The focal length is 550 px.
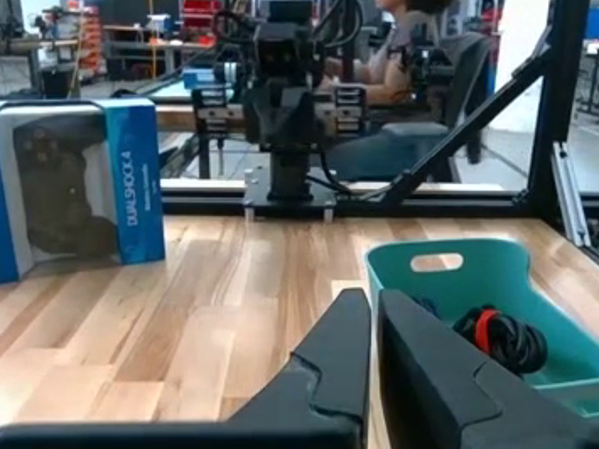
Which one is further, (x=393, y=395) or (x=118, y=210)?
(x=118, y=210)

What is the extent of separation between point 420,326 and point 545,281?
21.00 inches

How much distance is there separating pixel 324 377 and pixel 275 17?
589mm

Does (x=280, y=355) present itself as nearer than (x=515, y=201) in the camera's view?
Yes

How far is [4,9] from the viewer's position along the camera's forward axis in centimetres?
449.5

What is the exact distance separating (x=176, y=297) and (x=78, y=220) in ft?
0.467

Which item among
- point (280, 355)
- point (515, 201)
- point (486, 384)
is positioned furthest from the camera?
point (515, 201)

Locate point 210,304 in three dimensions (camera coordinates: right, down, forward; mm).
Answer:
(-81, 73, 509)

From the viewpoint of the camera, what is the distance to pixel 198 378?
0.406 m

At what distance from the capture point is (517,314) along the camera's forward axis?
1.444 feet

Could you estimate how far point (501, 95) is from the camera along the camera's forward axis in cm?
68.8

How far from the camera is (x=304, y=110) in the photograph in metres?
0.616

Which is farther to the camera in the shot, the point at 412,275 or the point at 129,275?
the point at 129,275

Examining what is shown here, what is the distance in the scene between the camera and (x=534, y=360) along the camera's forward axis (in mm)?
353

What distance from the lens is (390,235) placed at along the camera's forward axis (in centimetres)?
67.7

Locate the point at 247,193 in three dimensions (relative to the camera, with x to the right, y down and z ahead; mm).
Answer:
(-69, -43, 752)

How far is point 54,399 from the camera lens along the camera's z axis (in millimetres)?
384

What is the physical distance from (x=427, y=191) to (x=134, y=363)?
49.4 cm

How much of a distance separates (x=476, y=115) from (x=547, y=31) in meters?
0.140

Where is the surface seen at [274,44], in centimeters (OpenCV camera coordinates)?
(-2.6, -19.1, 58.2)

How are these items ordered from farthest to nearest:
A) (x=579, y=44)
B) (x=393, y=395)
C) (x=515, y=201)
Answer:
1. (x=515, y=201)
2. (x=579, y=44)
3. (x=393, y=395)

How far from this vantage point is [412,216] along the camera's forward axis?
738mm

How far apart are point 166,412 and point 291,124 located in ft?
1.168
